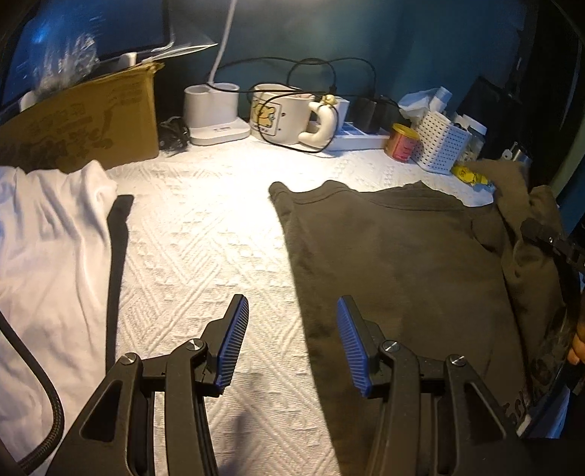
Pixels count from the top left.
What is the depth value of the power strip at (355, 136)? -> About 35.7 cm.
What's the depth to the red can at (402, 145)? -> That's 36.6 cm.
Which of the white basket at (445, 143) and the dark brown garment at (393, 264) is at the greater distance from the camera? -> The more distant is the white basket.
